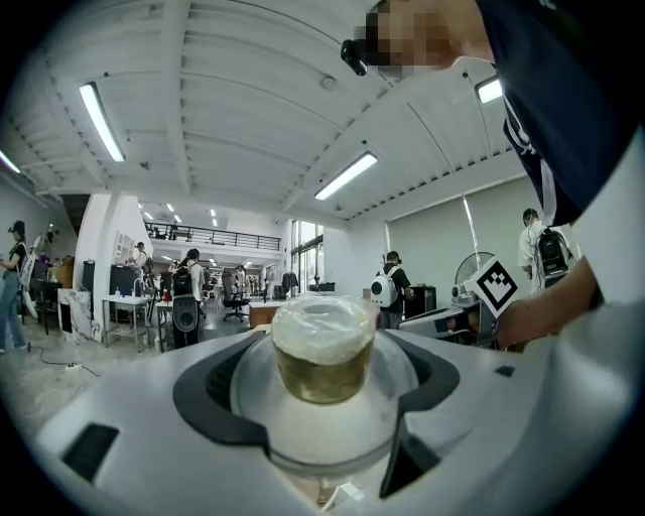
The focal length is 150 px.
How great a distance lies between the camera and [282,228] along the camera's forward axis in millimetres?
5976

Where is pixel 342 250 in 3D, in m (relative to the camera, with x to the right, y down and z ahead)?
(0.627, -0.193, 4.617)

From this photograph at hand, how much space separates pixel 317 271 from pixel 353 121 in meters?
4.619

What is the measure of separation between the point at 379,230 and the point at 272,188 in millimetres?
2605

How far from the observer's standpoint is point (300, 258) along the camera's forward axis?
5.854 m

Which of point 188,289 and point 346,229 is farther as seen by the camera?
point 346,229

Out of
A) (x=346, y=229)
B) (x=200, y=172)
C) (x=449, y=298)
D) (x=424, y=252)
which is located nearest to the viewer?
(x=200, y=172)

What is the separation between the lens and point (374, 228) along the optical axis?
3.703m

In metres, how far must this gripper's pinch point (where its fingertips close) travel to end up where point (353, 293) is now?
4.197

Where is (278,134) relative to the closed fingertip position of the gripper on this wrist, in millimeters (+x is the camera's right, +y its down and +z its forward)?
(-548, -1593, 1466)

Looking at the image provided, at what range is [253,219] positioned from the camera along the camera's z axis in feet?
17.274

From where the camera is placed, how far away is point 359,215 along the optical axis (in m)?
4.066

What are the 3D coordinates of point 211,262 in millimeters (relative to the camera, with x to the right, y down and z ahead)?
(-4386, 231, 5282)

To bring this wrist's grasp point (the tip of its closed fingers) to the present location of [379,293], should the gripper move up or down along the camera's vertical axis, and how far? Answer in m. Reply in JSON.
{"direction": "down", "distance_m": 0.474}

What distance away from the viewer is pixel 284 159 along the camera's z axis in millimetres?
2045

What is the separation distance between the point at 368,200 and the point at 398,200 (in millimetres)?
689

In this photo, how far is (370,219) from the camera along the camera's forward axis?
378.7cm

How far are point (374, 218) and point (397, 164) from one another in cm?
166.3

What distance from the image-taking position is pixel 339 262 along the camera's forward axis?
467.3 centimetres

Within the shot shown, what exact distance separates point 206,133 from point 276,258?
4.606 m

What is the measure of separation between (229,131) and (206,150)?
1.746ft

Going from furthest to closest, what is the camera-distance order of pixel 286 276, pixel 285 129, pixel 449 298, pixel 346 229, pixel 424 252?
1. pixel 286 276
2. pixel 346 229
3. pixel 424 252
4. pixel 449 298
5. pixel 285 129

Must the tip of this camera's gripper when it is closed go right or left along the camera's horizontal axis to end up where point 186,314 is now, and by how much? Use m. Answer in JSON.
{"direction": "left", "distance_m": 1.749}

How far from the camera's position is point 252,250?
5294 millimetres

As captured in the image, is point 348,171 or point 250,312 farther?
point 250,312

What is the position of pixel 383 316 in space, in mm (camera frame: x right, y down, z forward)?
(932, 910, 2117)

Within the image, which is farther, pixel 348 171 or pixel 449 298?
pixel 449 298
